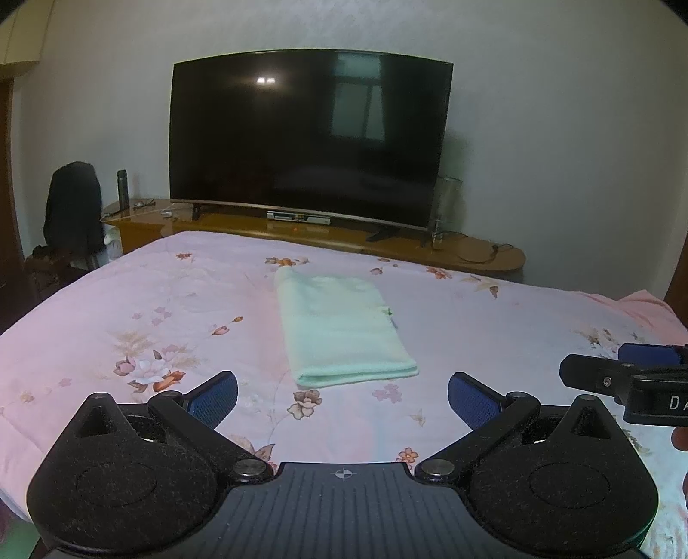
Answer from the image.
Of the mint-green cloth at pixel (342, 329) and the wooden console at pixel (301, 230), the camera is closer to the mint-green cloth.
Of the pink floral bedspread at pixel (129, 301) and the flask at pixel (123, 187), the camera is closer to the pink floral bedspread.
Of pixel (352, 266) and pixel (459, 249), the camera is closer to pixel (352, 266).
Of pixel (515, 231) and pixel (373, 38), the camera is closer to pixel (373, 38).
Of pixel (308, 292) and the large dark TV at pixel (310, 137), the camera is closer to pixel (308, 292).
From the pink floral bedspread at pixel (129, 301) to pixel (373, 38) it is 1465 mm.
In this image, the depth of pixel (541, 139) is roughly 1181 mm.
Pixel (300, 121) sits 1135 mm from the camera.
